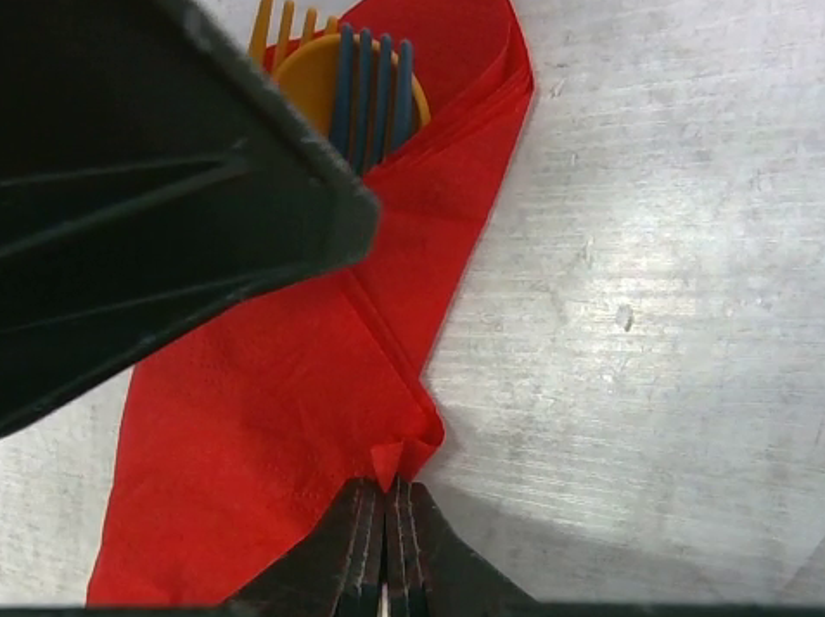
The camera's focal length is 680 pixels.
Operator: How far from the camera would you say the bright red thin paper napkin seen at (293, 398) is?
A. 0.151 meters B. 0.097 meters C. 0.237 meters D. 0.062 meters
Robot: A. 0.151 meters
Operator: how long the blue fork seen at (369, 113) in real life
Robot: 0.026 meters
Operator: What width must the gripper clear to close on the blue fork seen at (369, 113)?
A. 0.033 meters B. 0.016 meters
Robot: B. 0.016 meters
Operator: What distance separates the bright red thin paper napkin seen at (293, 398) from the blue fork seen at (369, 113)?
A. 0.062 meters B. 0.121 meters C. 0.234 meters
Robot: A. 0.062 meters
